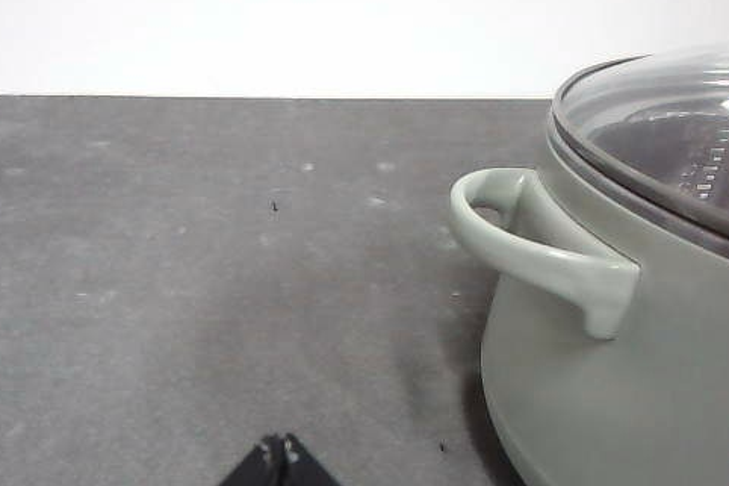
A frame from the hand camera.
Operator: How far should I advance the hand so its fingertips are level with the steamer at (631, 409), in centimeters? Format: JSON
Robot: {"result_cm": 7}
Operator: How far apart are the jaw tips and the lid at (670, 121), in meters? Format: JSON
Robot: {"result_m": 0.26}
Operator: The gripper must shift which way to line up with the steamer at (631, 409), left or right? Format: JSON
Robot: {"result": "right"}
